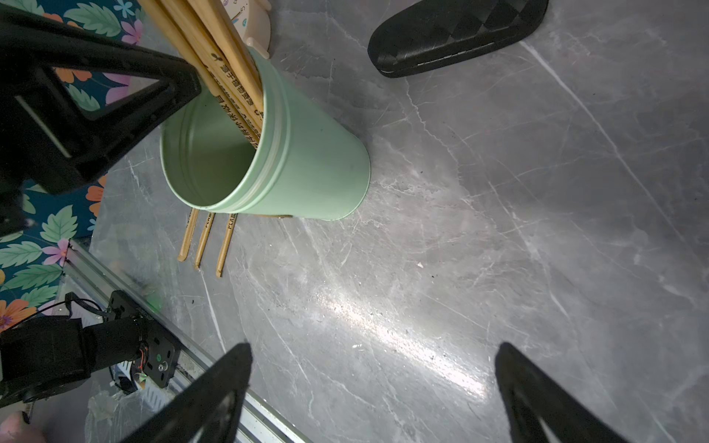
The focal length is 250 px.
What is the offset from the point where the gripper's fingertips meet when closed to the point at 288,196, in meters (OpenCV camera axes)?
(-0.056, -0.064, 0.088)

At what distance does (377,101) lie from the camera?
0.29 metres

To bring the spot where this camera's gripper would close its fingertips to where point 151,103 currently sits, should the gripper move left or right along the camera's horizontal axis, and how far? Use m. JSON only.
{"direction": "left", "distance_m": 0.120}

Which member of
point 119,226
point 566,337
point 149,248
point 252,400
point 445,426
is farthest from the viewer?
point 119,226

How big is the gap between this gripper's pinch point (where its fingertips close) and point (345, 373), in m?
0.22

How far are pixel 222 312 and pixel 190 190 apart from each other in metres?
0.24

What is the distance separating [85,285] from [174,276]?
28.0cm

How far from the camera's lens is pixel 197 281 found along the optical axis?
38.5cm

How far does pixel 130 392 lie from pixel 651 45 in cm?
77.1

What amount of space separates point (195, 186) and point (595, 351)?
1.109 ft

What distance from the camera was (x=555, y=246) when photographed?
216 millimetres

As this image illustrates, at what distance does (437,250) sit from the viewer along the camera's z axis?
253 millimetres

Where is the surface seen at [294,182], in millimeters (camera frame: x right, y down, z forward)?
(-50, -22, 178)

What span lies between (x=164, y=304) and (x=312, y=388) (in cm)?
30.0

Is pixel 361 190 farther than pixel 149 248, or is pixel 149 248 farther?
pixel 149 248

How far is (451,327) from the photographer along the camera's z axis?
243 millimetres

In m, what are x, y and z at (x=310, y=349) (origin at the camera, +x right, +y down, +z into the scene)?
(-0.066, 0.151, 0.301)

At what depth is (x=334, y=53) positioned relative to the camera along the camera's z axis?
318 mm

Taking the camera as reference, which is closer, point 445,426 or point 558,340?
point 558,340

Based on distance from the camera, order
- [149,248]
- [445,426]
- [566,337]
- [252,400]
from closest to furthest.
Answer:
[566,337]
[445,426]
[252,400]
[149,248]

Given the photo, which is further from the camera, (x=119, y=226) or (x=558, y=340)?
(x=119, y=226)

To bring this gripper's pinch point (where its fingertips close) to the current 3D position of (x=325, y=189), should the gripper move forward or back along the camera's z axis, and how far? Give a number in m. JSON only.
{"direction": "forward", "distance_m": 0.121}

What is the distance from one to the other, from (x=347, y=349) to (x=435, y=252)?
0.469ft

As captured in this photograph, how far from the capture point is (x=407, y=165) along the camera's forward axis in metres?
0.27

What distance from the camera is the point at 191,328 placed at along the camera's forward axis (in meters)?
0.38

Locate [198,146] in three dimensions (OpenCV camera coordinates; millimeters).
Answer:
(-133, -52, 198)

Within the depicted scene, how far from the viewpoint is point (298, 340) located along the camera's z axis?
308 mm
